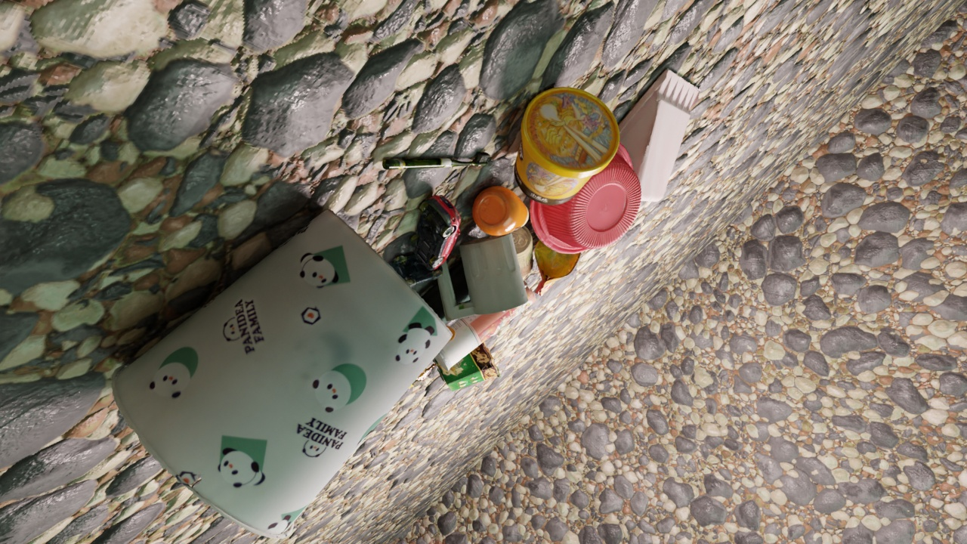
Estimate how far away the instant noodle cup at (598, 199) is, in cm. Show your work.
Edges: (538, 238), (638, 177)
Real size across the view: about 17.5 cm
Size in the image = sqrt((638 - 538)^2 + (238 - 177)^2) = 117 px
Focal length: about 690 px
Distance = focal length * real size / size in the image = 690 * 17.5 / 117 = 103.2 cm
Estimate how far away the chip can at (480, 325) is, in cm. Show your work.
Edges: (437, 365), (528, 288)
Real size across the view: about 22.2 cm
Size in the image = sqrt((528 - 437)^2 + (365 - 288)^2) = 119 px
Distance = focal length * real size / size in the image = 690 * 22.2 / 119 = 128.7 cm
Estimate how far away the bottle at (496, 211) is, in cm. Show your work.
Edges: (471, 212), (528, 212)
Real size across the view: about 8.1 cm
Size in the image = 528 - 471 = 57 px
Distance = focal length * real size / size in the image = 690 * 8.1 / 57 = 98.1 cm
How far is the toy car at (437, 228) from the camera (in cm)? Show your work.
Edges: (444, 196), (429, 270)
Real size across the view: about 9.6 cm
Size in the image = sqrt((444 - 429)^2 + (270 - 196)^2) = 76 px
Distance = focal length * real size / size in the image = 690 * 9.6 / 76 = 87.2 cm
